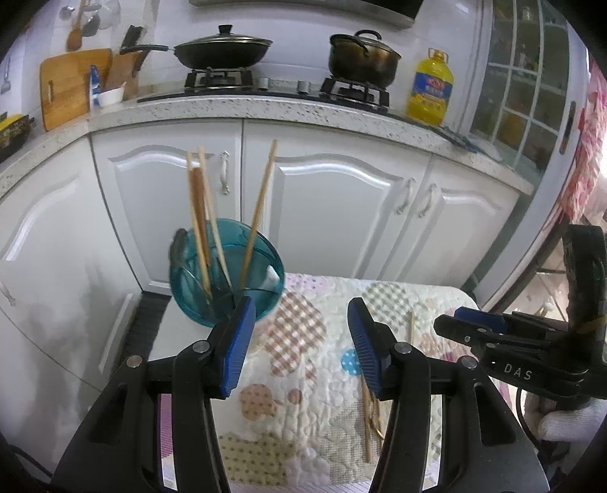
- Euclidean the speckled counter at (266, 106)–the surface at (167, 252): 54.4 centimetres
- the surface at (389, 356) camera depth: 7.0 centimetres
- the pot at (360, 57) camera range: 48.0 centimetres
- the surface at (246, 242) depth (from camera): 27.1 centimetres
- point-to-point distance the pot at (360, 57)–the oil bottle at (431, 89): 41.5 centimetres
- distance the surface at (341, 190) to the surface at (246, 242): 34.6 centimetres
